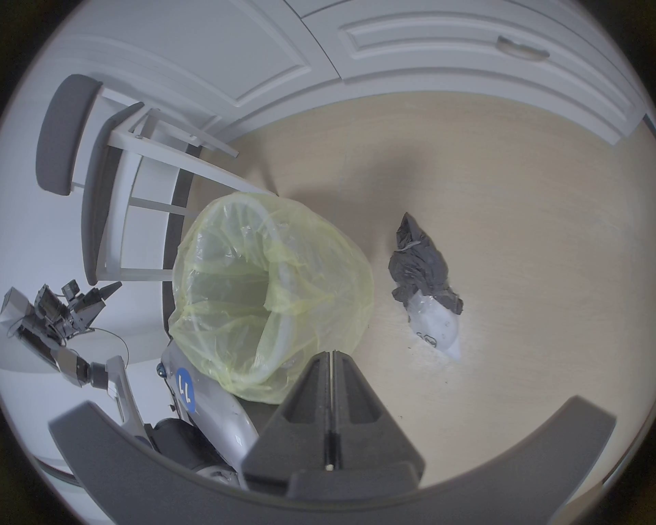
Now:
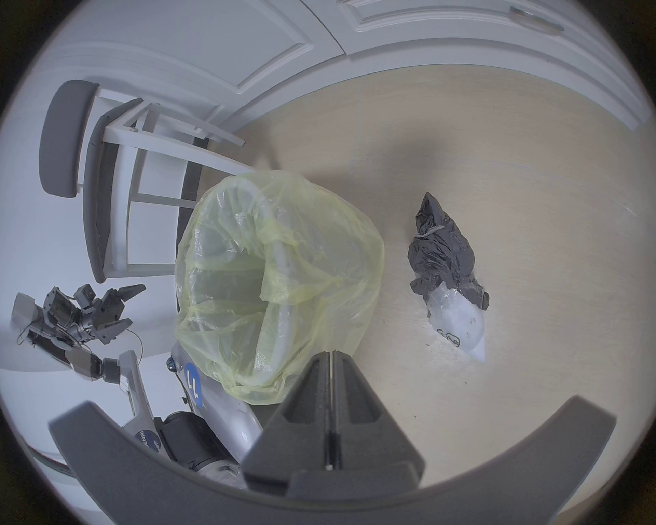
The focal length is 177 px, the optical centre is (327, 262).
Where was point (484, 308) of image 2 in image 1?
[458, 312]
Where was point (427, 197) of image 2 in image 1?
[406, 216]
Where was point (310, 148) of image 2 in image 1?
[302, 165]
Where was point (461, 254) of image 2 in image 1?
[435, 266]
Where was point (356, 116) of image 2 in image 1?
[346, 137]
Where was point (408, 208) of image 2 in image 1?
[390, 224]
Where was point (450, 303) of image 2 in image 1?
[426, 308]
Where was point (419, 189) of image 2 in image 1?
[400, 207]
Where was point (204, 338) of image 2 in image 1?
[199, 337]
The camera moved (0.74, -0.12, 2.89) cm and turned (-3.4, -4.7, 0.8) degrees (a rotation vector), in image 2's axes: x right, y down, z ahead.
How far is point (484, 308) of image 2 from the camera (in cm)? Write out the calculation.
Match in image 1: (458, 312)
Lens distortion: too large to triangulate
Estimated depth ≈ 19.3 cm
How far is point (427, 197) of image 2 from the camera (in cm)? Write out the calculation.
Match in image 1: (406, 216)
Lens distortion: too large to triangulate
Estimated depth ≈ 19.7 cm
